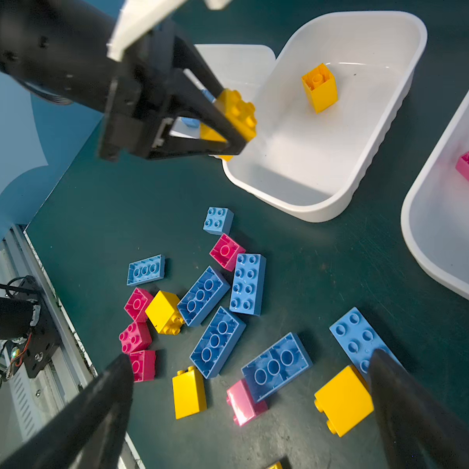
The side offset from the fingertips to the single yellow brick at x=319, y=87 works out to 0.099m to the right.
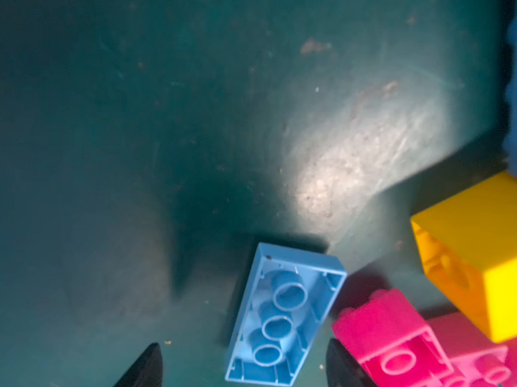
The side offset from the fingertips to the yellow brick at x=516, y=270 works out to 0.078m to the right.
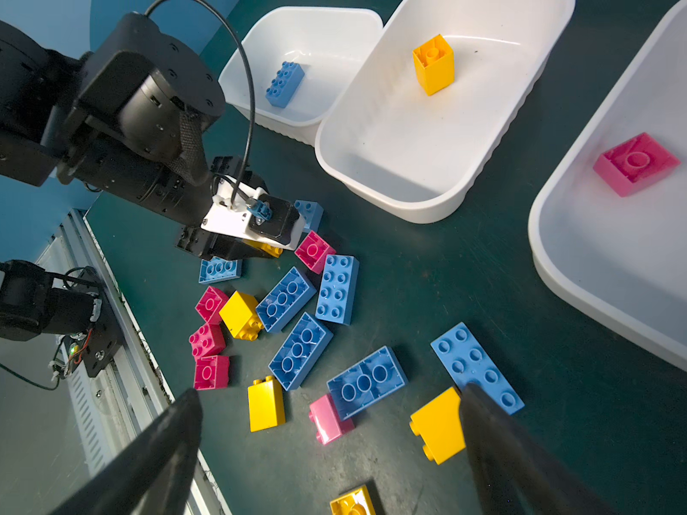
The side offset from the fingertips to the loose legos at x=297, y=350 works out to 0.024m to the left.
